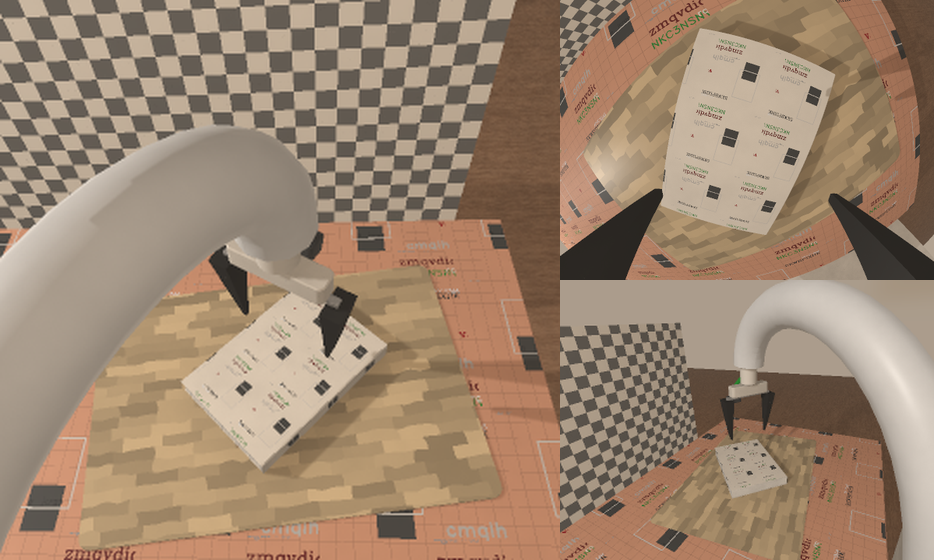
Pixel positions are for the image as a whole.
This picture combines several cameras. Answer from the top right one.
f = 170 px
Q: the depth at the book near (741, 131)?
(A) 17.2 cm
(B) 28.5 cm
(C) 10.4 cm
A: A
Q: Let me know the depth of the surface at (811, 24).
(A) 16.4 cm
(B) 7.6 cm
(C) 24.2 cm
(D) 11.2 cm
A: A
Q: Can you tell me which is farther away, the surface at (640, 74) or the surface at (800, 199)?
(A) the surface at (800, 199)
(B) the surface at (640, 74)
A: A
